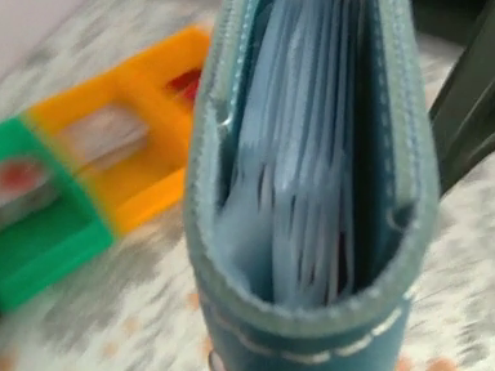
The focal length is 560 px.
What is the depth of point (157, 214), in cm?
61.7
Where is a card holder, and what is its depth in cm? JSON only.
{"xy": [312, 187], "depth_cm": 5.5}
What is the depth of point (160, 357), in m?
0.513
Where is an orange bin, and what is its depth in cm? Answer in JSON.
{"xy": [152, 186], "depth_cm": 63.9}
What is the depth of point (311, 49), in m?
0.067
